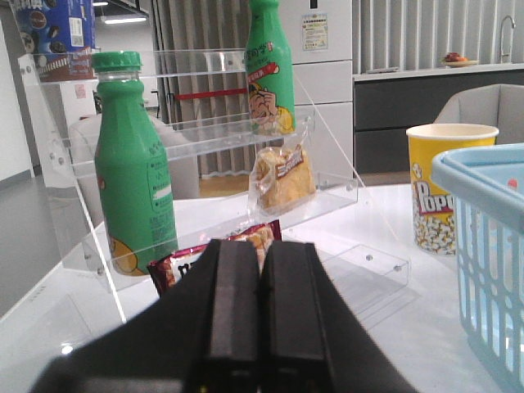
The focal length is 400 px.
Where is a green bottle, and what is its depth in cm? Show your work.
Pixel: (132, 164)
Edge pixels: (96, 167), (166, 157)
Size in the image = sqrt((166 - 96)**2 + (167 - 157)**2) = 71 px
True size ~ 6.2 cm
Depth = focal length * true size / size in the image = 400 * 6.2 / 71 = 34.9 cm
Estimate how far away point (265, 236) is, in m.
0.41
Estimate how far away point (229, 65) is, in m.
0.57
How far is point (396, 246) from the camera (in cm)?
63.6
